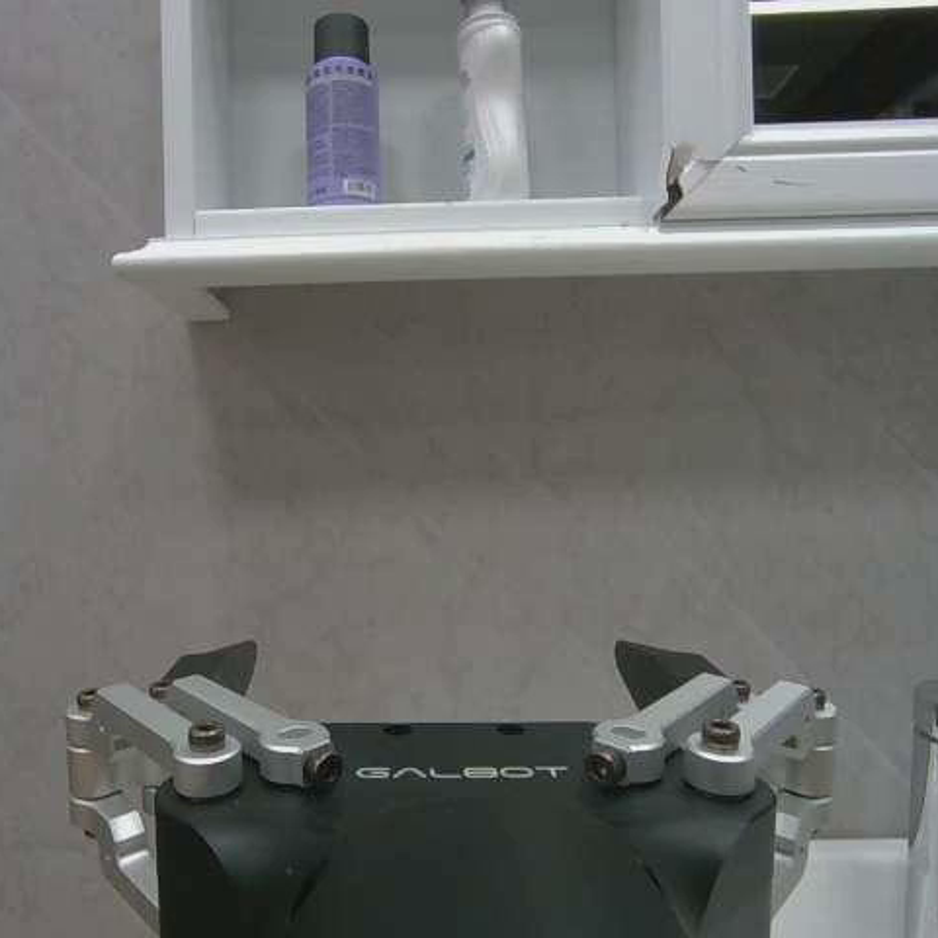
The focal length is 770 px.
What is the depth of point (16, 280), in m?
0.541
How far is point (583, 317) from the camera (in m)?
0.524
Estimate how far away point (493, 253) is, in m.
0.410
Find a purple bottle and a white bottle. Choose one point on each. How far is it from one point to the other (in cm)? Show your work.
Purple bottle: pixel (341, 110), depth: about 44.5 cm
White bottle: pixel (489, 96), depth: about 45.3 cm
Offset across the image: about 8.8 cm
Depth offset = 45.3 - 44.5 = 0.8 cm
Distance = sqrt(offset across the image^2 + depth offset^2) = sqrt(8.8^2 + 0.8^2) = 8.8 cm
